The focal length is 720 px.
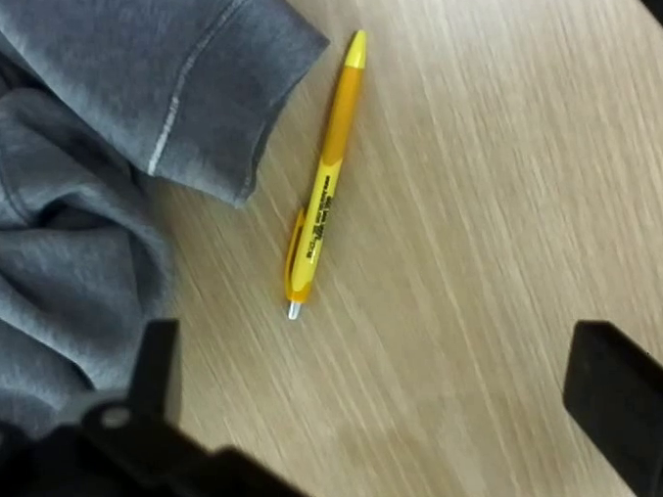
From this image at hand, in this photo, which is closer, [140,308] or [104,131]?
[104,131]

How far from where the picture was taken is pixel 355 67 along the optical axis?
12.82 inches

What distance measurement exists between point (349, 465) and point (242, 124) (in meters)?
0.192

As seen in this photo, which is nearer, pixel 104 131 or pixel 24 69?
pixel 104 131

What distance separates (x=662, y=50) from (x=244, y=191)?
0.196 meters

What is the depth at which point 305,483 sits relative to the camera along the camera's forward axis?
0.387 metres

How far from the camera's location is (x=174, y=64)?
0.309 metres

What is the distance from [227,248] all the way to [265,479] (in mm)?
264

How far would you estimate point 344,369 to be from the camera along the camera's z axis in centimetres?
37.1

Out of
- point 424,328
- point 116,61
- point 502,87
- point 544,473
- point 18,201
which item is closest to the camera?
point 18,201

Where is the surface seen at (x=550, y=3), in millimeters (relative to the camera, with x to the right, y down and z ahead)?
(94, -107, 333)

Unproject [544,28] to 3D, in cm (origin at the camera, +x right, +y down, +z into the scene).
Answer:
(9.3, -9.7, 33.5)

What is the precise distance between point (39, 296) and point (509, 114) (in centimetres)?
22.5

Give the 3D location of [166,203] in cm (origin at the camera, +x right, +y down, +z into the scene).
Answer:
(-8.0, -2.2, 34.2)

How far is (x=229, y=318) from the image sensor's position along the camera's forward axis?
0.359m

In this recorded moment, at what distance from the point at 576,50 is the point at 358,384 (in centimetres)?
18.7

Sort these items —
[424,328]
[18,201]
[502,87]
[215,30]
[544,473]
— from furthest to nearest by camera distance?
[544,473] > [424,328] > [502,87] > [215,30] > [18,201]

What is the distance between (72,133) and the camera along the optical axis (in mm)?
299

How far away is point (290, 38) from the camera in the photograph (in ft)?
1.027

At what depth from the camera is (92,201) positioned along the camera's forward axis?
0.283 m

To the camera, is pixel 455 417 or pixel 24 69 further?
pixel 455 417

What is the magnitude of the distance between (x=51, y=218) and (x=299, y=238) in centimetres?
11.6

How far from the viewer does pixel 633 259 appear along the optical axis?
0.366m
